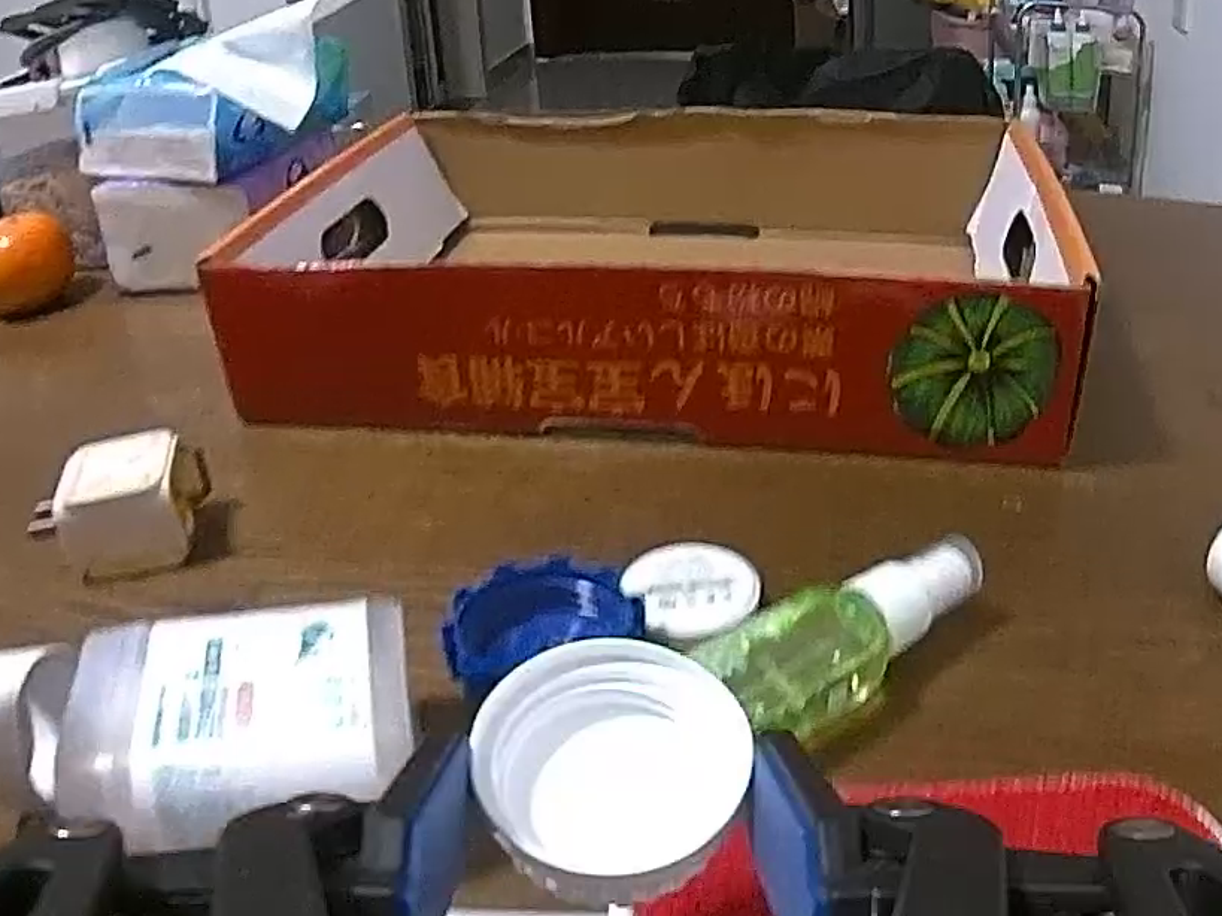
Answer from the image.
Q: If the robot picked up the white medicine bottle near (220,706), would it need to carry it left or right to reach the white screw cap near (611,763)?
A: right
Q: Destination is the white plug adapter near (123,524). Moving the white screw cap near (611,763) there: closer to the camera or farther from the camera?
A: farther
Q: Is the white screw cap near (611,763) thinner than 6 centimetres in width? Write 1 for yes and 0 for no.
A: 1
Q: Moving the white plug adapter near (123,524) toward the green spray bottle near (827,633): is that a move to the left or to the right in this view?
A: right
Q: Which way across the photo must the open red cardboard box near (657,372) be dragged so that it reaches the white plug adapter near (123,524)? Answer right or left.
A: left
Q: hey, quick one: if someone slid the white medicine bottle near (220,706) over to the white screw cap near (611,763), would it be getting closer to the camera or farther from it?
A: closer
Q: To end up at the open red cardboard box near (657,372), does the white screw cap near (611,763) have to move farther from the camera or closer to it?
A: farther
